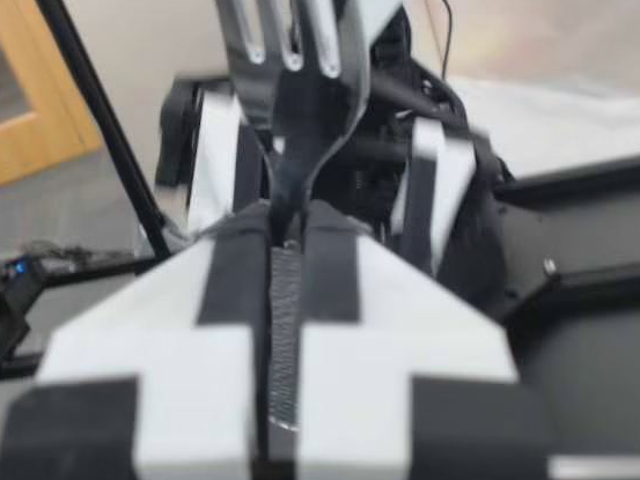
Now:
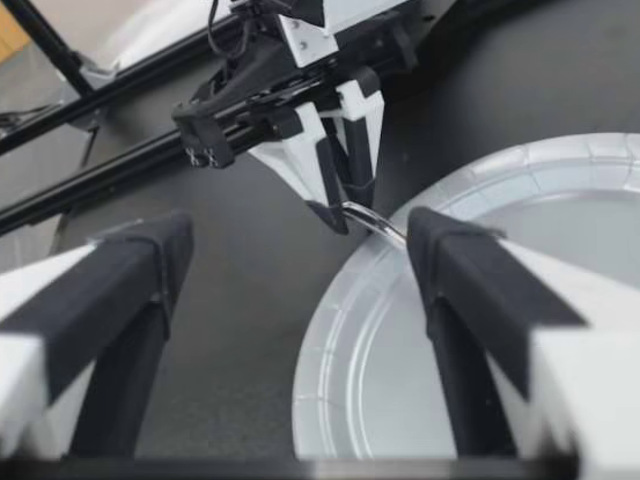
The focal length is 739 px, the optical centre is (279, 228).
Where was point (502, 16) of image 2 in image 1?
[583, 311]
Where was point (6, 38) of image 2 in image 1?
[84, 138]
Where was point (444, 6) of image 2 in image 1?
[529, 286]
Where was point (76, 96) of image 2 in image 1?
[151, 252]
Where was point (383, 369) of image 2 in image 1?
out of view
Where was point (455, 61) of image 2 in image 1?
[530, 344]
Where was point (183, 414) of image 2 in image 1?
out of view
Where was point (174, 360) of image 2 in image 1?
out of view
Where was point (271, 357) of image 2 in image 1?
out of view
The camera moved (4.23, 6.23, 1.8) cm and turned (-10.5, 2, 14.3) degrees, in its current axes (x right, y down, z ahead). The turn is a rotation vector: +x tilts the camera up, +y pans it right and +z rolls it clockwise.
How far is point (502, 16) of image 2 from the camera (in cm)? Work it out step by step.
Match in image 1: (583, 311)
Lens distortion: small
Without the rotation = (583, 311) rotated by (10.5, -2, -14.3) degrees = (549, 102)
Shift in y = 102 - 16 = 86 px
Pixels from centre = 102 - 228 = -126 px
Depth = (focal length * move down - pixels from centre * move ahead) / shift = (739 * 6.23 - (-126) * 1.8) / 86 = (4603.97 - (-226.8)) / 86 = 4830.77 / 86 = 56.2 cm
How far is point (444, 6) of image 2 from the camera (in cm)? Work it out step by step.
Match in image 1: (529, 286)
Lens distortion: small
Without the rotation = (529, 286) rotated by (10.5, -2, -14.3) degrees = (493, 91)
Shift in y = 91 - 6 = 85 px
Pixels from centre = 91 - 228 = -137 px
Depth = (focal length * move down - pixels from centre * move ahead) / shift = (739 * 6.23 - (-137) * 1.8) / 85 = (4603.97 - (-246.6)) / 85 = 4850.57 / 85 = 57.1 cm
